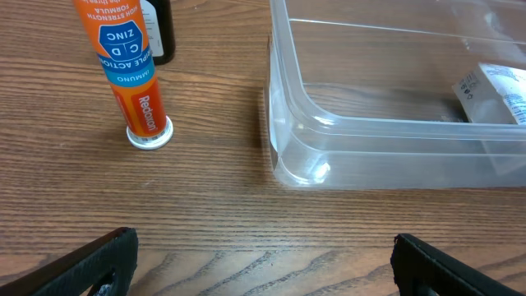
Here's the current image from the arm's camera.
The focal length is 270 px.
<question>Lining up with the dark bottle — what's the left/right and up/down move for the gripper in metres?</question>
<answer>left by 0.086 m and up by 0.054 m</answer>
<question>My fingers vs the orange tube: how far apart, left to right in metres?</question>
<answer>left by 0.067 m</answer>
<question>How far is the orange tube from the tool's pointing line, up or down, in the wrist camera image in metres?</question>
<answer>up by 0.072 m</answer>
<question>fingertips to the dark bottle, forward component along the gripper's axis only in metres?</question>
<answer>0.179 m</answer>
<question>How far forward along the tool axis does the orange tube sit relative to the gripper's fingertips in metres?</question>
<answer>0.060 m</answer>
